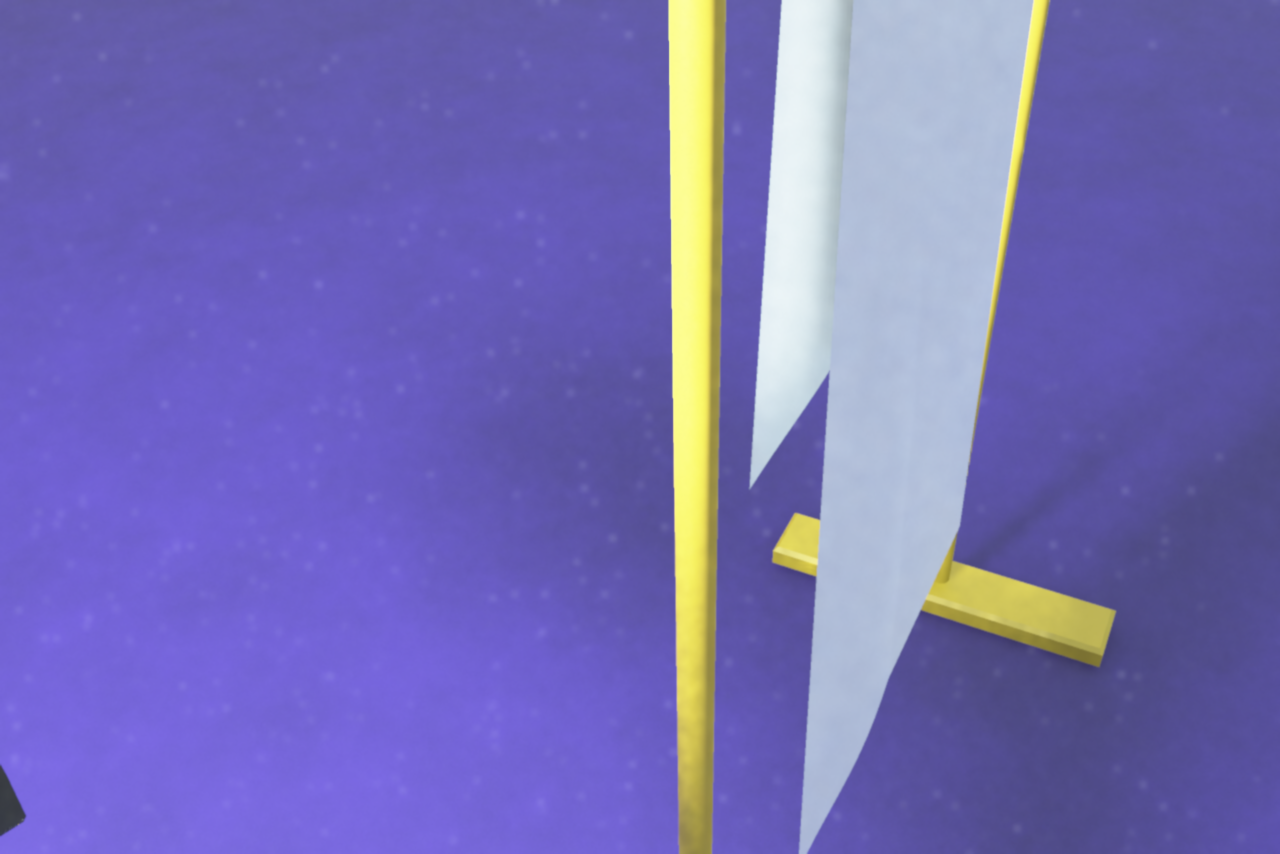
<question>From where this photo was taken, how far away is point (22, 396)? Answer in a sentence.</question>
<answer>The range from the camera to point (22, 396) is 80.0 centimetres.</answer>
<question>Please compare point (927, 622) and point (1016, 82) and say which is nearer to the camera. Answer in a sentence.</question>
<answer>Looking at point (927, 622) and point (1016, 82), what sits nearer the lens is point (1016, 82).</answer>
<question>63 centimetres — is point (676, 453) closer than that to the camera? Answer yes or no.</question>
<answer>Yes</answer>
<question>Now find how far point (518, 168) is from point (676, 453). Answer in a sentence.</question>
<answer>The distance separating point (676, 453) and point (518, 168) is roughly 76.4 centimetres.</answer>
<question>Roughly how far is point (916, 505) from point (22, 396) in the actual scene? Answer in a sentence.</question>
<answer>Taking depth into account, point (916, 505) and point (22, 396) are 57.3 centimetres apart.</answer>
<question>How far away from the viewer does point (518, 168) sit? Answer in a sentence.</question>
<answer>Point (518, 168) lies at roughly 99.3 centimetres from the camera.</answer>
